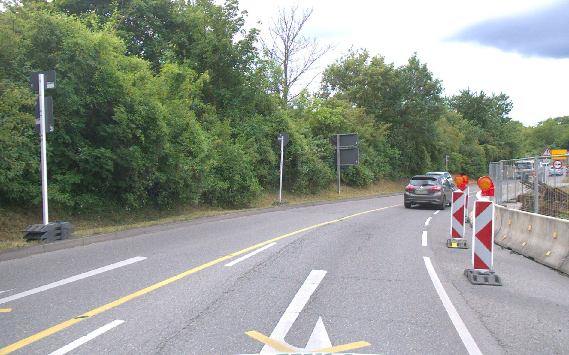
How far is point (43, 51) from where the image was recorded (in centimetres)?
1194

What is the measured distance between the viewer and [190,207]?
1669 centimetres

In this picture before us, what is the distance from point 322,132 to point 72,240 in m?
23.2

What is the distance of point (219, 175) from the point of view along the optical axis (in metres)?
18.3

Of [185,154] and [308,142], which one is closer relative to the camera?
[185,154]

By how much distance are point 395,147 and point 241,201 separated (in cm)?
2400

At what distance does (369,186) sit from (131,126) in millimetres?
24532

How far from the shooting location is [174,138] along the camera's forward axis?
16.0 m

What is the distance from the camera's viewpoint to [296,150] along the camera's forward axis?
78.4 ft

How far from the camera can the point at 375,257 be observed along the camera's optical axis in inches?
362

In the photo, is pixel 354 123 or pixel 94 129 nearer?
pixel 94 129

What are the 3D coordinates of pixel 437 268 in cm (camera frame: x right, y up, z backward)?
(261, -149, -828)

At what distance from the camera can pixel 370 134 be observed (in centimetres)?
3657

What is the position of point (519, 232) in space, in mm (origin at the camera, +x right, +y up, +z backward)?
(5193, -1149, -10656)

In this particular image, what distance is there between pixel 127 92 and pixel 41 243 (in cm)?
437

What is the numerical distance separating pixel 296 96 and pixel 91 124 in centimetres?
2152

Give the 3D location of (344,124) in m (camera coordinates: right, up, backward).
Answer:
(4.31, 3.61, -34.61)

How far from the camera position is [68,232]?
9.33 m

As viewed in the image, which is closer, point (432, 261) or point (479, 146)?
point (432, 261)

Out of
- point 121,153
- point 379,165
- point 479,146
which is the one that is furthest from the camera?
point 479,146

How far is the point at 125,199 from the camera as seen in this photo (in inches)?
553

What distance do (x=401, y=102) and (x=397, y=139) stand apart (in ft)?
10.2

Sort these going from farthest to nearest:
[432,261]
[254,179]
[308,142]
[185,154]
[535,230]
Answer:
[308,142] → [254,179] → [185,154] → [535,230] → [432,261]
